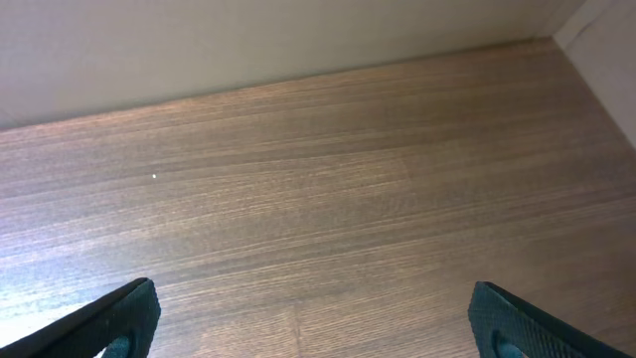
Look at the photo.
Prompt: The surface at (570, 170) vs the surface at (179, 37): how much deeper into the scene is the first? Report lengths in cm.
Response: 5.8 cm.

Prompt: distance camera the surface at (355, 225)
Report lengths in cm.
Response: 36.7 cm.

Prompt: Quick one: depth of the surface at (386, 101)? Report lengths in cm.
Response: 44.1 cm.

Prompt: I'd like the distance from the camera to the surface at (602, 53). Report lengths in cm.
Response: 44.1 cm.

Prompt: i need the depth for the surface at (582, 224)
Report lengths in cm.
Response: 37.9 cm.

Prompt: What's the as-the-crow-flies distance from the surface at (179, 37) to the surface at (403, 221)? Report lengths in cm.
Response: 32.4 cm.

Prompt: How distant is the surface at (386, 101) from the surface at (570, 170)? Report lengths in cm.
Response: 25.2 cm.

